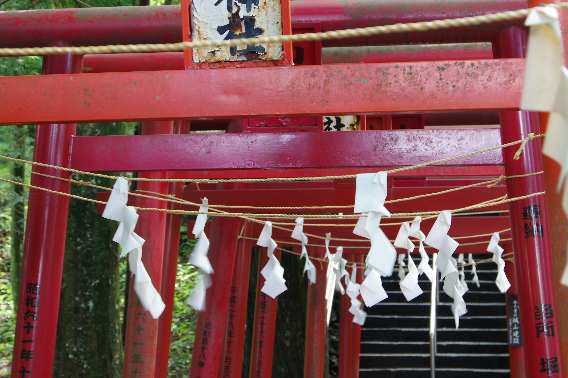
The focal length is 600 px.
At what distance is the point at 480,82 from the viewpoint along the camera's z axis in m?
2.42

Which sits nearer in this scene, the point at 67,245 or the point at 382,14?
the point at 382,14

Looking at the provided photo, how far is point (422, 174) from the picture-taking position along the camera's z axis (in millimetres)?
4787

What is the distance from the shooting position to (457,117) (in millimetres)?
6011

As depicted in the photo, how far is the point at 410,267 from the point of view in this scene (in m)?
4.25

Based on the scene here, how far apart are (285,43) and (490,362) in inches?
362

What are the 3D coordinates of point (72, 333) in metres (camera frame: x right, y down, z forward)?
(-2.38, 1.63, 6.89)

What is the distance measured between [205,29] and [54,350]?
3125 millimetres

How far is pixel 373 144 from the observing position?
12.1 feet

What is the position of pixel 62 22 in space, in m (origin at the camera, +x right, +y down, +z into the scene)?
(-1.55, -1.17, 4.23)

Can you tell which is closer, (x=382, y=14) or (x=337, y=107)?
(x=337, y=107)

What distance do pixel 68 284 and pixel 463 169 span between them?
453 centimetres

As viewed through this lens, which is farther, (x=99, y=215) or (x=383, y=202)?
(x=99, y=215)

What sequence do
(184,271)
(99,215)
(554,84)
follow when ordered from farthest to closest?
(184,271)
(99,215)
(554,84)

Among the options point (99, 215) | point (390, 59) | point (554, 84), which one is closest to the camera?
point (554, 84)

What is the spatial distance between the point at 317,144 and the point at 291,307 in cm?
745

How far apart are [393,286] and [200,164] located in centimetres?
954

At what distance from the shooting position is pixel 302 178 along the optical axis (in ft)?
10.0

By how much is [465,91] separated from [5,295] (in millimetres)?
12902

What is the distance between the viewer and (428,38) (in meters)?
4.04

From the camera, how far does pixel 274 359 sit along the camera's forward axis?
10.6 m

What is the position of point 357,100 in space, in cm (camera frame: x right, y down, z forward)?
(30, -36, 246)

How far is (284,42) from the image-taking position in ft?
8.59
